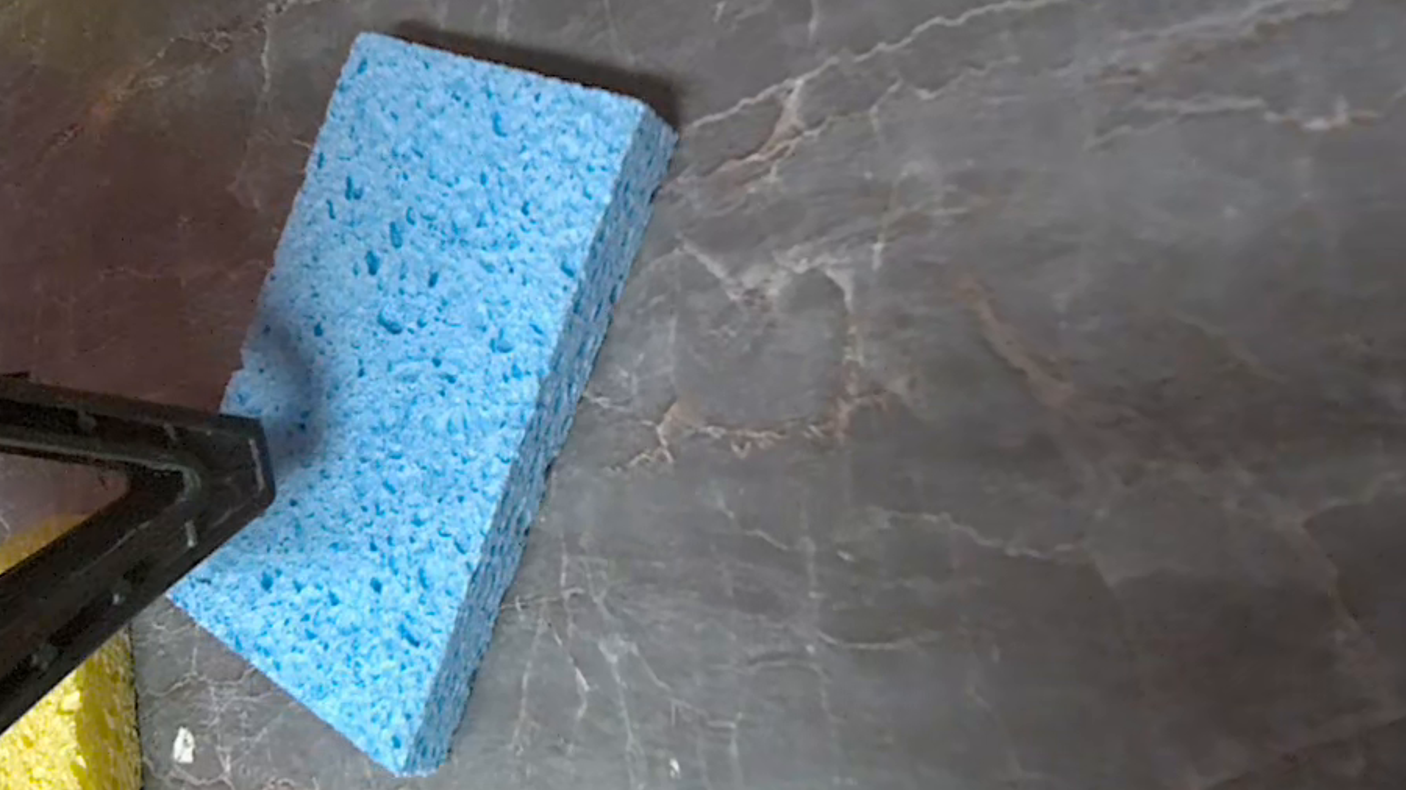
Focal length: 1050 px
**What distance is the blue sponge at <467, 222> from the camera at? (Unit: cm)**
19.9 centimeters

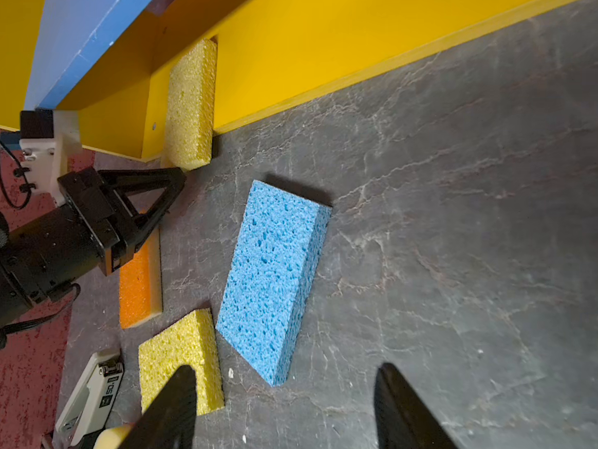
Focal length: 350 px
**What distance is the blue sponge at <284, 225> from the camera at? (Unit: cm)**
24.9 centimeters

